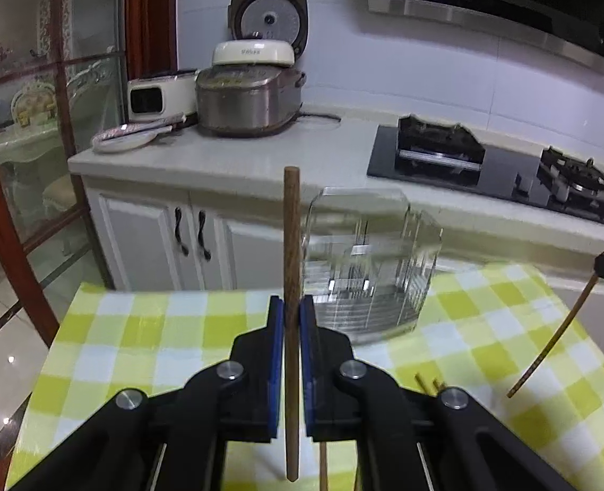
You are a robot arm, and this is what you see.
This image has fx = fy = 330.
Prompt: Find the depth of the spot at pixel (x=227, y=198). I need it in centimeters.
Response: About 65.4 cm.

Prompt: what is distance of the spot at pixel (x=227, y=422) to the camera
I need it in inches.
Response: About 2.5 in.

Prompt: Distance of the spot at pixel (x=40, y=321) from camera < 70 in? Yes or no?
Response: Yes.

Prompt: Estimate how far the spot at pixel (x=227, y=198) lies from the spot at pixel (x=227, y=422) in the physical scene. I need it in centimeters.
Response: About 62.0 cm.

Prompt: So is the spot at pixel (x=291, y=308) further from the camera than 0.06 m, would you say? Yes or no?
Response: Yes.

